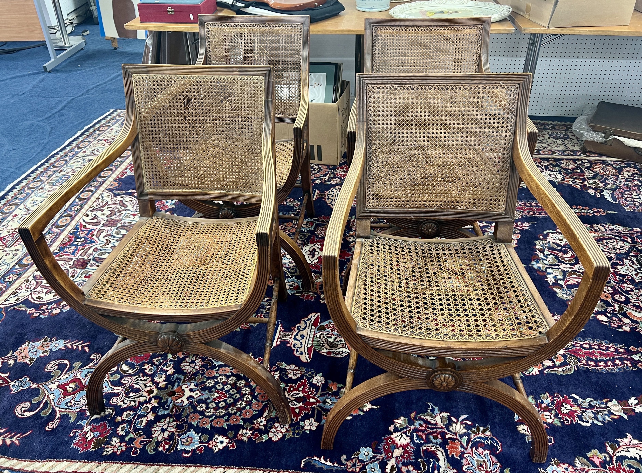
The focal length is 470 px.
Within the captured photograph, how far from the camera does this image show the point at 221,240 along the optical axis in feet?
4.99

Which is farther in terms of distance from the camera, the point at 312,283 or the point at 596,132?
the point at 596,132

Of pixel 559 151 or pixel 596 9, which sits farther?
pixel 559 151

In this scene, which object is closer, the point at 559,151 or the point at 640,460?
the point at 640,460

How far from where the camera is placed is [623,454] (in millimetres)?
1315

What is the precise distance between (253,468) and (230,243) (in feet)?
2.16

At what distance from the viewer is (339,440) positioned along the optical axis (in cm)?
138

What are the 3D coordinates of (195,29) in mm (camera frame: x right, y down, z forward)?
(-664, -1095, 2504)

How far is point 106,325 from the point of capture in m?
1.31

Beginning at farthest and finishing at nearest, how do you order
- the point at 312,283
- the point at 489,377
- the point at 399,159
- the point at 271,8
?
the point at 271,8 > the point at 312,283 > the point at 399,159 > the point at 489,377

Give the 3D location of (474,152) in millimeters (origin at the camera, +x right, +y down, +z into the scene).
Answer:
(458, -250, 1412)

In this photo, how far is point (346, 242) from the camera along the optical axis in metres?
2.18

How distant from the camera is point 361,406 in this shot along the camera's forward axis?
138cm

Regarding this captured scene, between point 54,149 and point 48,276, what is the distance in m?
2.26

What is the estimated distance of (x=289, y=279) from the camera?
1.98 m

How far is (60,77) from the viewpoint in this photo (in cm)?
430

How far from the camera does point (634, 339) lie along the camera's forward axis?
1664mm

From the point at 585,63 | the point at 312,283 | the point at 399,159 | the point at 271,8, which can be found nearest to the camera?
the point at 399,159

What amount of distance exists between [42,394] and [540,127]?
320cm

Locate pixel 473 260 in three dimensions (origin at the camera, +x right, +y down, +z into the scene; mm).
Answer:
(452, 72, 1400)

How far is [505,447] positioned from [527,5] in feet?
7.22

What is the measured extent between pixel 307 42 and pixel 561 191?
155 cm

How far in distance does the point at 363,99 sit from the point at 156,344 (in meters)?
0.92
